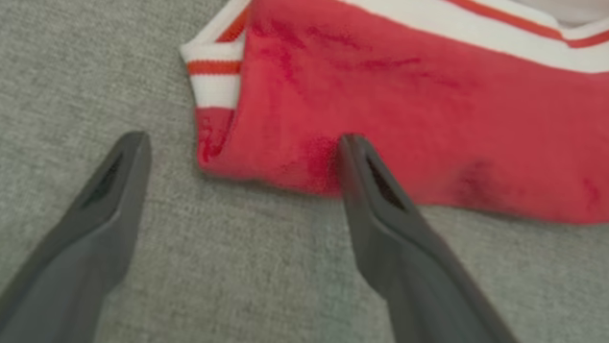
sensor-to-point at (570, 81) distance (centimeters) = 14
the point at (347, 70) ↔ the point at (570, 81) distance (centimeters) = 7
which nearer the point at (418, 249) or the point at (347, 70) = point at (418, 249)
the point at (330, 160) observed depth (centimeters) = 11
